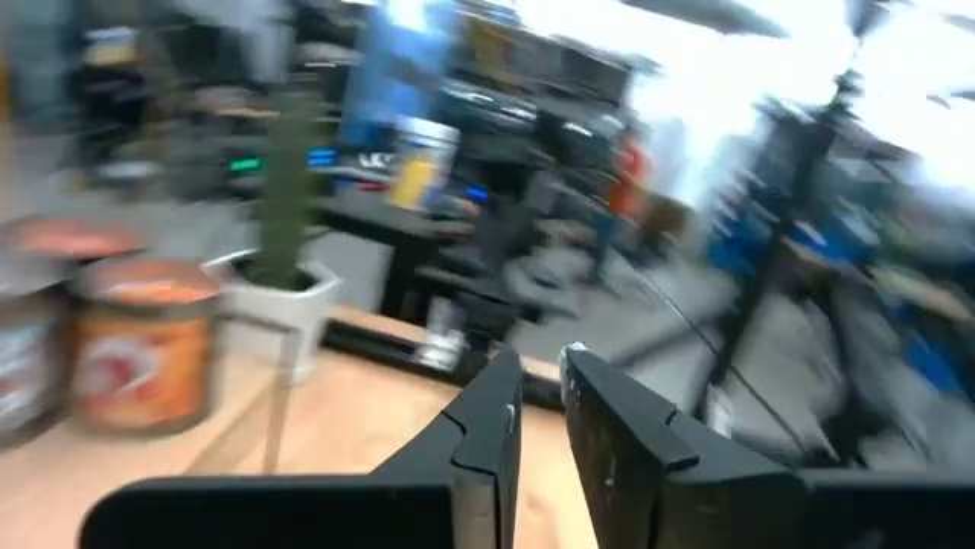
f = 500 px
Prompt: What size is the orange jar at [143, 328] along its longest edge? Use a full sentence.
Response: From one end to the other, the orange jar at [143, 328] is roughly 10.8cm.

Prompt: Depth to the orange jar at [143, 328], please. Use a full sentence.
Response: The distance from the camera to the orange jar at [143, 328] is 27.0cm.

